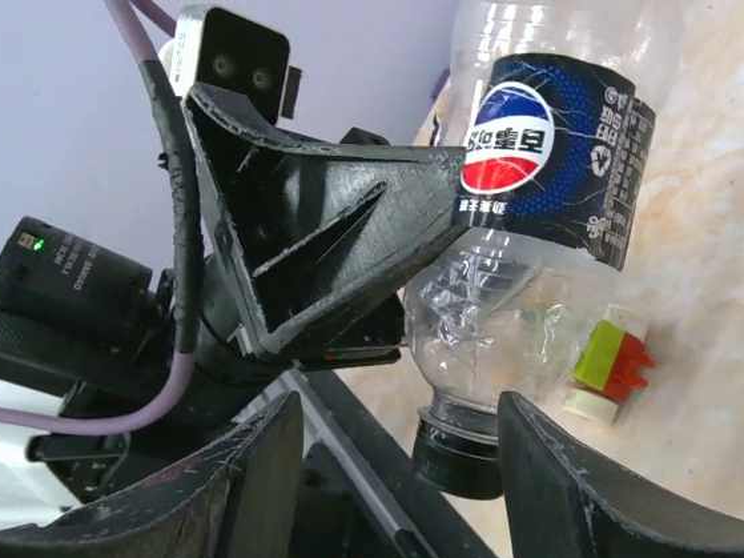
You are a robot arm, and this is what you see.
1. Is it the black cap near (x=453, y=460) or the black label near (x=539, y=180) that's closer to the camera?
The black label
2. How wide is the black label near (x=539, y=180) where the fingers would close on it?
3.7 cm
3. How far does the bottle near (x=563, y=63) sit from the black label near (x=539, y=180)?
2.7 cm
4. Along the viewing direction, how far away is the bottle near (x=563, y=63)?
12.9 cm
